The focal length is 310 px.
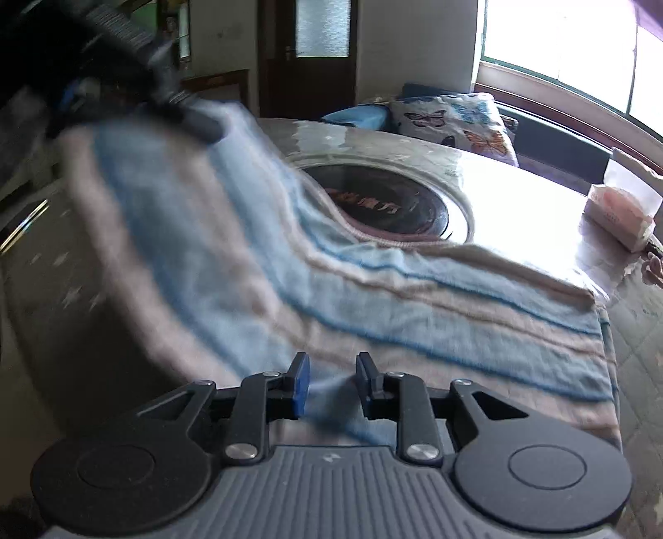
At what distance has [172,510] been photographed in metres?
0.036

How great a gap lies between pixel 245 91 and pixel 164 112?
267.2 centimetres

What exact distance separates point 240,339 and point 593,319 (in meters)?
0.266

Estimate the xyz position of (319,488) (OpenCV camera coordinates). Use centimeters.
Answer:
(-0.2, 3.6, 4.6)

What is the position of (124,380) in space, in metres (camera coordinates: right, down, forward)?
(-0.137, 0.062, 0.165)

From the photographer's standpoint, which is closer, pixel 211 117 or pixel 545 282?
pixel 211 117

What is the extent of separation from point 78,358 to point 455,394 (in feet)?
0.813

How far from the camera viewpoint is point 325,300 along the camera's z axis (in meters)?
0.213

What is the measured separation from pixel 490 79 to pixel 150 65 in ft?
8.691

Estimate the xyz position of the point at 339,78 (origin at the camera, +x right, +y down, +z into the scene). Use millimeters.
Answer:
(63, -1596, 1976)

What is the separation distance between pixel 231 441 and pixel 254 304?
0.131 metres

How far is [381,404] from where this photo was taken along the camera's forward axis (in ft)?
0.305

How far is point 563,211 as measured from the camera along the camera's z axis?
1.240 ft

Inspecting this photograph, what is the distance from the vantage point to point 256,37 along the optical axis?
185.0 centimetres

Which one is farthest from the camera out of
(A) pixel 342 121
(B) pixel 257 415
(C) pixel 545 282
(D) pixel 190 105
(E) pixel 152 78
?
(A) pixel 342 121

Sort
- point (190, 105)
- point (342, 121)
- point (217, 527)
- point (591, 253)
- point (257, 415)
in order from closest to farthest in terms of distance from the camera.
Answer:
point (217, 527), point (257, 415), point (190, 105), point (591, 253), point (342, 121)

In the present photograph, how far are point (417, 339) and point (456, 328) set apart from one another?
30 millimetres

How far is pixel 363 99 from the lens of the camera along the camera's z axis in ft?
6.149

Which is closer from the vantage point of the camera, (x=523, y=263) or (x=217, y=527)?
(x=217, y=527)

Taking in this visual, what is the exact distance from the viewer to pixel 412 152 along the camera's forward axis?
502 mm

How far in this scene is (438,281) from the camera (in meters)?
0.225

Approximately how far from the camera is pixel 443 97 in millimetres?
1402

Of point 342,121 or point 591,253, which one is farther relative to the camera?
point 342,121
